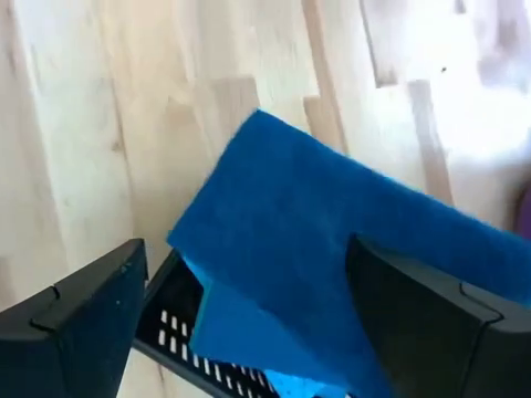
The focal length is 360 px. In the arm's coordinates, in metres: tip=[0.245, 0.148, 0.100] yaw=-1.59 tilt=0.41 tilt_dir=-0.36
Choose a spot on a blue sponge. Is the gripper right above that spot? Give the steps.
Blue sponge: at (339, 254)
Spot straight below the gripper: (255, 260)
Error right in the picture ≈ 0.022 m
Error up in the picture ≈ 0.003 m
Picture right, in the arm's axes = (cos(yaw), sin(yaw)) = (cos(-1.59), sin(-1.59)) = (-0.019, -1.000)
Picture up, in the arm's axes = (-sin(yaw), cos(yaw)) = (1.000, -0.019)
Move = error right × picture right + error up × picture up = 0.022 × (-0.019, -1.000) + 0.003 × (1.000, -0.019) = (0.003, -0.022) m
Goal = tip + move = (0.245, 0.148) + (0.003, -0.022) = (0.248, 0.126) m
Distance to move = √(0.003² + (-0.022)²) = 0.022 m
Lined up (within 0.02 m)? 0.022 ≥ 0.02, so no
